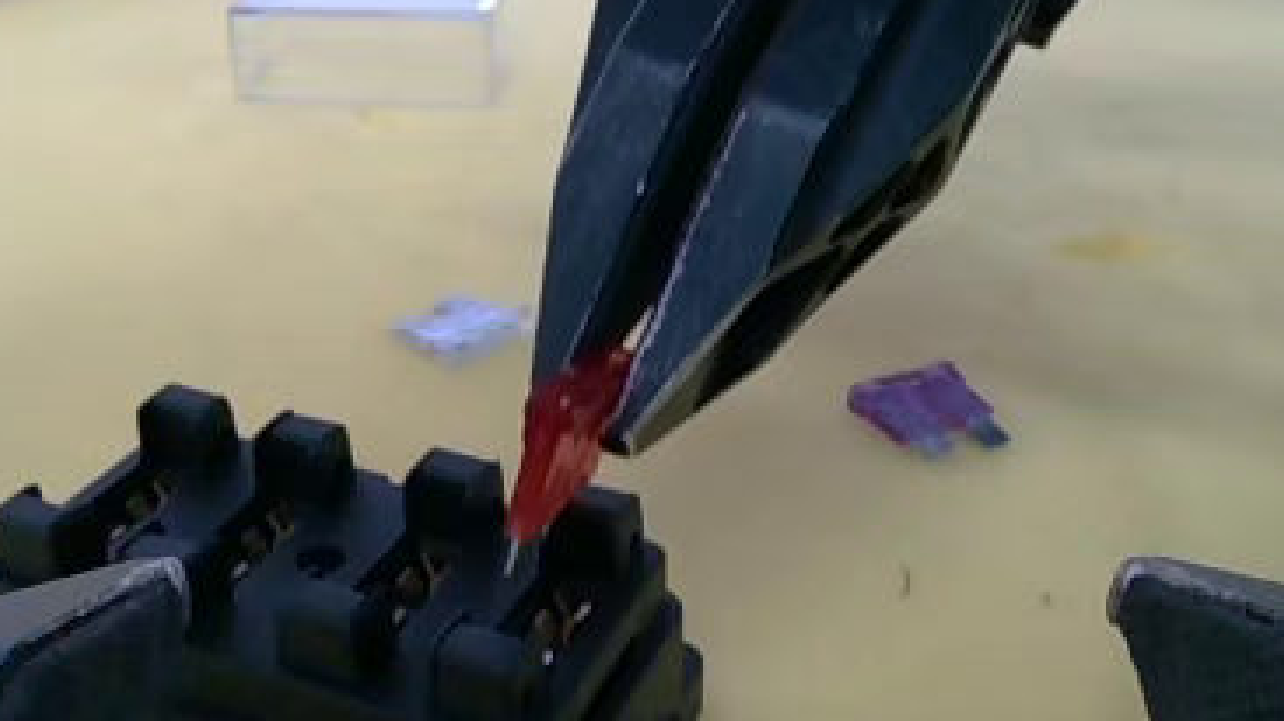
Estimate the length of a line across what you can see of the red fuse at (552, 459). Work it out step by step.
Physical size ~ 1.9 cm
Opposite edges: (523, 545), (589, 357)
Size in pixels = sqrt((589 - 523)**2 + (545 - 357)**2) = 199 px
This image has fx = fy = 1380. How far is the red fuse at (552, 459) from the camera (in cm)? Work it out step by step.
Distance from the camera = focal length * physical size / size in pixels = 1380 * 1.9 / 199 = 13.2 cm
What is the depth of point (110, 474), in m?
0.151
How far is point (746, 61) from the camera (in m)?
0.126
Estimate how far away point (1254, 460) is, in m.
0.206
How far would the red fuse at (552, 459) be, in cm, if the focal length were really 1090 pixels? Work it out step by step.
Distance from the camera = focal length * physical size / size in pixels = 1090 * 1.9 / 199 = 10.4 cm
